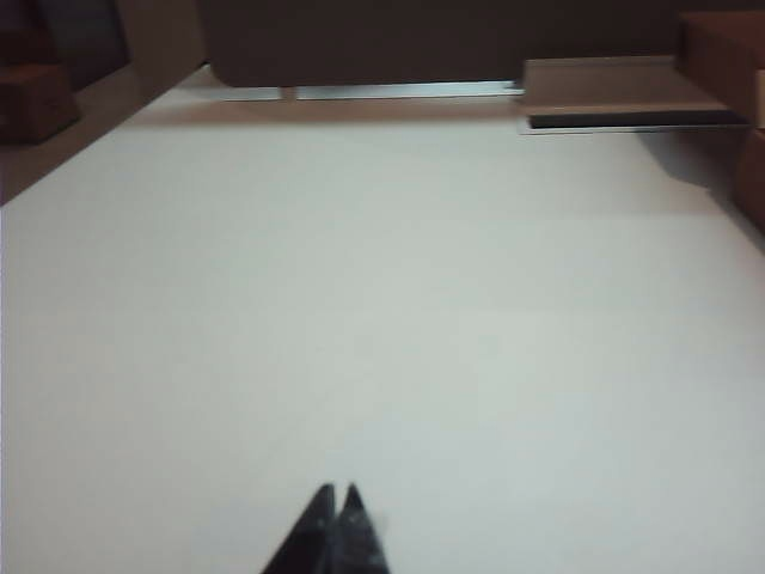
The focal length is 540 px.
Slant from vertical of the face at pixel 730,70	6 degrees
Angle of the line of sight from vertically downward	55 degrees
